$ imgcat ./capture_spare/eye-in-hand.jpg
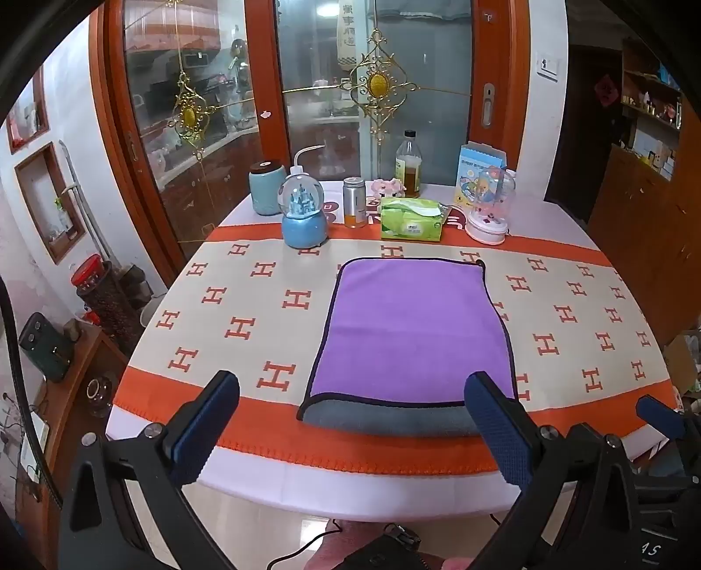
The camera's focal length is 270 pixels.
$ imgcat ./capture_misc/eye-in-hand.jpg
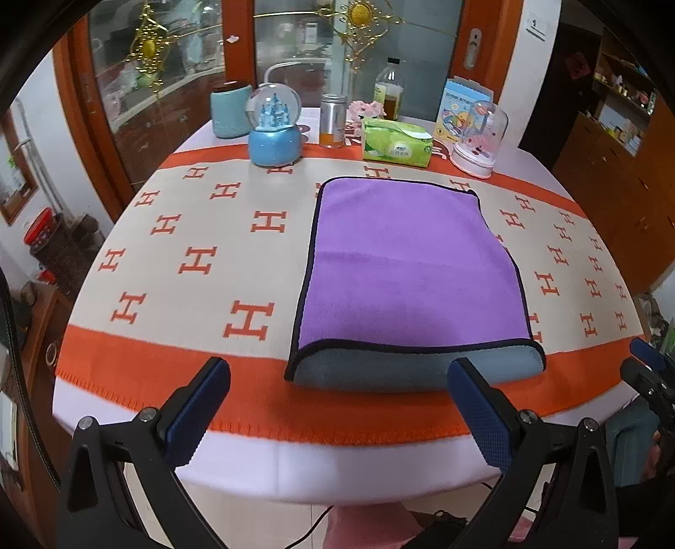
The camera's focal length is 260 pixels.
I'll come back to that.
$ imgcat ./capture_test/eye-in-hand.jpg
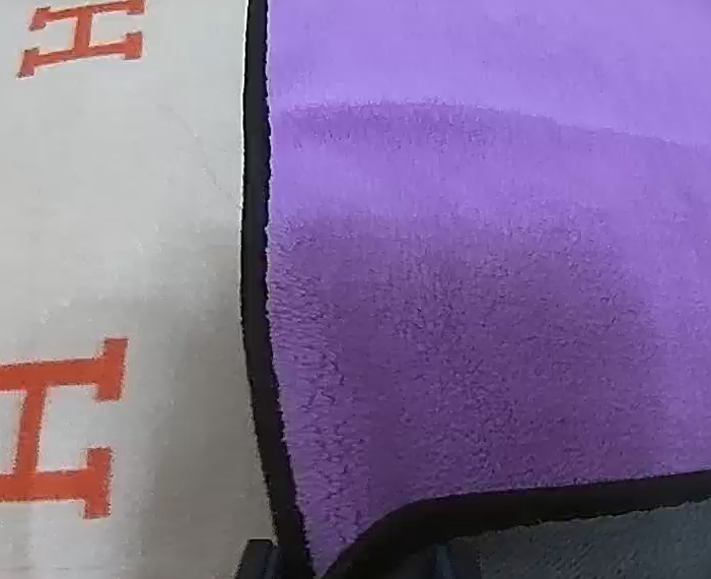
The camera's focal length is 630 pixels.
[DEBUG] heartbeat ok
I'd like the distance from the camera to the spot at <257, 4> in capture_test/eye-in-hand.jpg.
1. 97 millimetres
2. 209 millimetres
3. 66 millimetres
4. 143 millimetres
2
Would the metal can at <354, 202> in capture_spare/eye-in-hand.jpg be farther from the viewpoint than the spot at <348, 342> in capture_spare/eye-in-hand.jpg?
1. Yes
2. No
1
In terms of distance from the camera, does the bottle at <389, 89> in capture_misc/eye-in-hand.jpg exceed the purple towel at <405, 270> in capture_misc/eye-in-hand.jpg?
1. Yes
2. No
1
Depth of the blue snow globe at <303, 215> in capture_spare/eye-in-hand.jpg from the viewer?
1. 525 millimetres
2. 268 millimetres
1
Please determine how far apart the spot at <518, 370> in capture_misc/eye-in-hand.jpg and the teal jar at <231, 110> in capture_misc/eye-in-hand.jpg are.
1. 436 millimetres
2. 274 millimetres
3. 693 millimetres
3
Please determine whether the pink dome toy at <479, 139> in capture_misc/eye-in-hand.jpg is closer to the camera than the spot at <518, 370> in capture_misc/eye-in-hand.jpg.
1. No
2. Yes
1
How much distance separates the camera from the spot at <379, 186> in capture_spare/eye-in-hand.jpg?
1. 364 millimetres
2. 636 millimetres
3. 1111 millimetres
2
